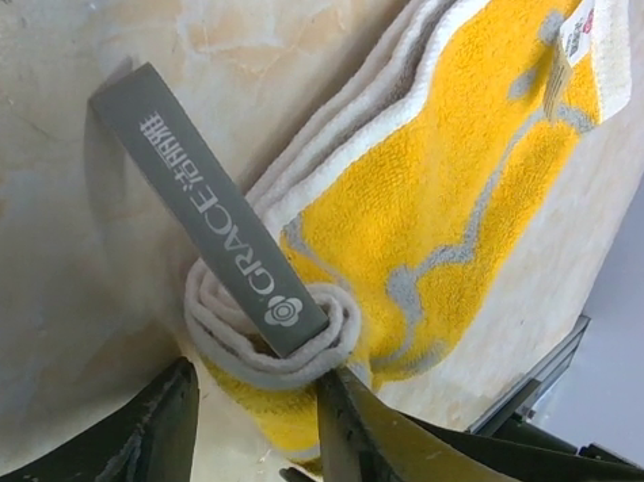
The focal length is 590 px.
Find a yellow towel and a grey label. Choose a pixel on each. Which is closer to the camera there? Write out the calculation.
Yellow towel: at (400, 194), depth: about 17.2 cm
Grey label: at (136, 106), depth: about 10.3 cm
Comparison: 10.3 < 17.2
Closer: grey label
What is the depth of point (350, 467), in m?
0.095
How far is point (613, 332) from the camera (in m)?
0.743
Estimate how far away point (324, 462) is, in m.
0.128
